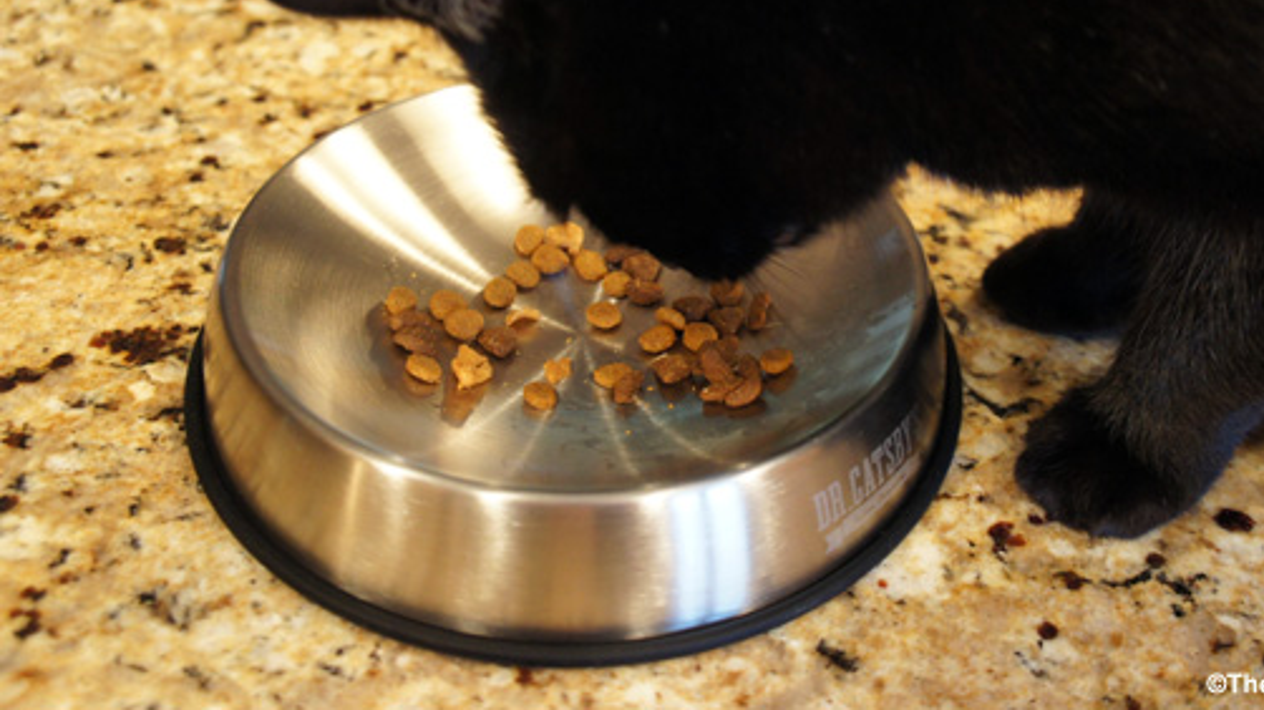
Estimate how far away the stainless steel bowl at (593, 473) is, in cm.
29.5
